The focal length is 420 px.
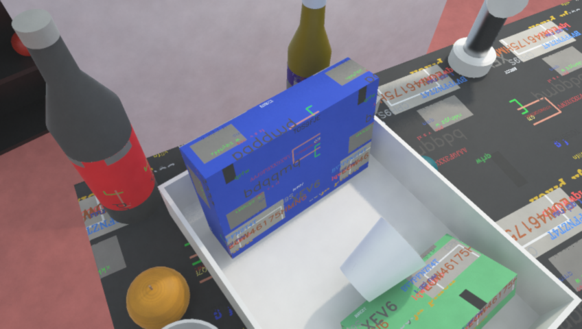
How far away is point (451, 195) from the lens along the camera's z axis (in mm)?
539

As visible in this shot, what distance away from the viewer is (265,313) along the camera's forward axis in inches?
20.11

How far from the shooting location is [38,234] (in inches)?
52.30

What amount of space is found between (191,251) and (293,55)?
29.2cm

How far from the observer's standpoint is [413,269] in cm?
46.2

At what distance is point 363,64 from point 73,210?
1.04 meters

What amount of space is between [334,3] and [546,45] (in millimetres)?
479

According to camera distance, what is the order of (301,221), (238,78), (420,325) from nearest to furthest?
1. (420,325)
2. (301,221)
3. (238,78)

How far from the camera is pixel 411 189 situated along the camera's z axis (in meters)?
0.61

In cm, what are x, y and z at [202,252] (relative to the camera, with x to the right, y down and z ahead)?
(-10.1, 10.1, 48.2)

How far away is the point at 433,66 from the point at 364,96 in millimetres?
327

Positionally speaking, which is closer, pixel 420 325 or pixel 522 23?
pixel 420 325

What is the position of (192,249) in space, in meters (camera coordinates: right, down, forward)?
(-0.130, 0.113, 0.556)

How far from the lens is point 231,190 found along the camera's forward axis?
0.45 metres

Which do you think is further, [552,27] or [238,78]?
[238,78]

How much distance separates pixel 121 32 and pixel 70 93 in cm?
49.6

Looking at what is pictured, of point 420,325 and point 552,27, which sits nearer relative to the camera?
point 420,325

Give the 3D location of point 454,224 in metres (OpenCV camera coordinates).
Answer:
(0.219, 0.080, 0.566)

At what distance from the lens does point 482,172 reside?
0.64m

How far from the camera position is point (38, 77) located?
1552 millimetres

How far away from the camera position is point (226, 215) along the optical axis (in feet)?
1.55

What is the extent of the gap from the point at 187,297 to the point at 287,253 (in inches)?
5.51

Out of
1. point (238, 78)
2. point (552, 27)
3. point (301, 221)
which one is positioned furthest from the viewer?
point (238, 78)
